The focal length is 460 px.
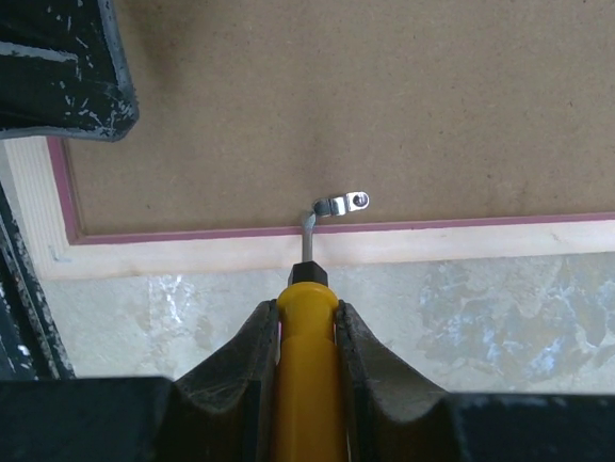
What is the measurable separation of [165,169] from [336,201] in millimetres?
69

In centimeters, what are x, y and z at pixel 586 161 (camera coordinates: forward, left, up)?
(19.6, -12.0, 3.0)

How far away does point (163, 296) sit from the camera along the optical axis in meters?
0.214

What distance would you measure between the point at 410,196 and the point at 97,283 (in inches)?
5.67

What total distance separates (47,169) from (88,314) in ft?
0.247

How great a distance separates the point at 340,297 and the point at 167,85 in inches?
4.67

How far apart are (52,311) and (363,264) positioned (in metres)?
0.144

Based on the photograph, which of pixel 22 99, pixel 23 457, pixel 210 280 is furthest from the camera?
pixel 210 280

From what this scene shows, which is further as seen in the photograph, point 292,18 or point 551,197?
point 551,197

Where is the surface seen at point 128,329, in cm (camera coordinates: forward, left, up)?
(21.9, 8.4, -4.6)

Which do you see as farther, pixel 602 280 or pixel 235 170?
pixel 602 280

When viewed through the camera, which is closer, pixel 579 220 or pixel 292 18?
pixel 292 18

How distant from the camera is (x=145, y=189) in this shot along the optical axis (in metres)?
0.185

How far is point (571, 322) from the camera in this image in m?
0.235

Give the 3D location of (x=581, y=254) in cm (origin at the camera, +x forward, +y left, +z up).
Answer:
(22.1, -13.3, -1.1)

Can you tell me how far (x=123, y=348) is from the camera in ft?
0.729

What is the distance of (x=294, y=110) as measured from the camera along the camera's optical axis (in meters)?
0.178

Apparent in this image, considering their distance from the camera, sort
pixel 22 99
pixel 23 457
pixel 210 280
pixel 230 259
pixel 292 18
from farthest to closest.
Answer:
pixel 210 280, pixel 230 259, pixel 292 18, pixel 22 99, pixel 23 457

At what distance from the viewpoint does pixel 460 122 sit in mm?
184

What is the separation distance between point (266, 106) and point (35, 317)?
14.9 cm

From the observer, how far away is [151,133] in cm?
17.8

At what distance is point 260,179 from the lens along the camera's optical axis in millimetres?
187

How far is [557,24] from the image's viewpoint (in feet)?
0.574
